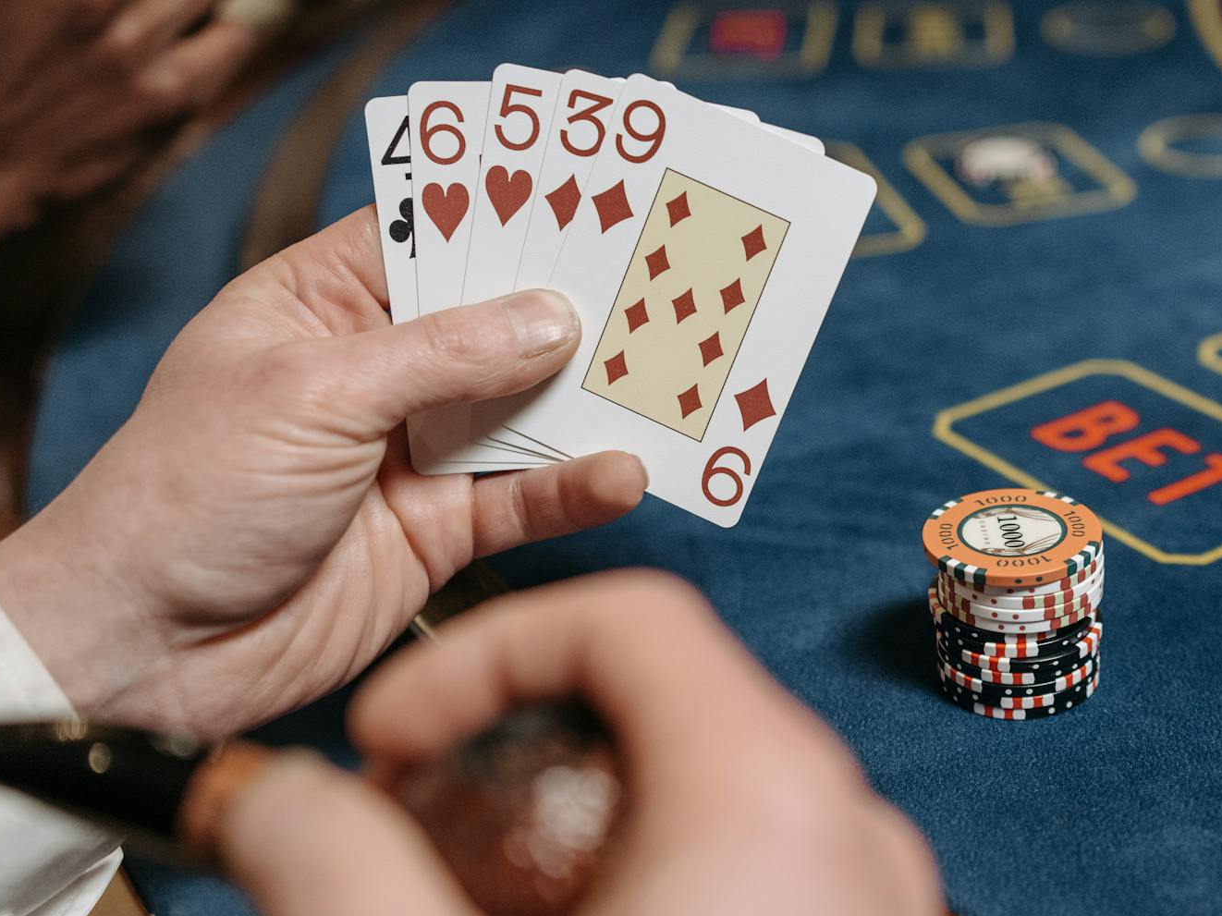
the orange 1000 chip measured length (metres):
0.040
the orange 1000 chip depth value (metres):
0.479
